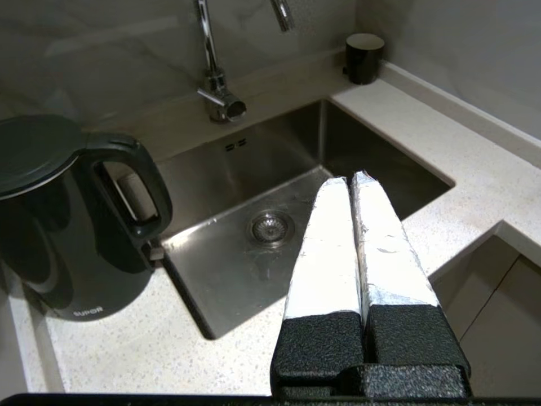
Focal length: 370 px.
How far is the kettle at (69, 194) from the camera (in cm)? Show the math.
Real size ~ 18.7 cm
Opposite edges: (2, 262), (128, 136)
Size in the image = sqrt((128 - 2)**2 + (262 - 136)**2) = 178 px
Distance = focal length * real size / size in the image = 370 * 18.7 / 178 = 38.9 cm
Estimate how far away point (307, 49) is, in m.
0.914
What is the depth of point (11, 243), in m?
0.365
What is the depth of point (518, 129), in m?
0.733
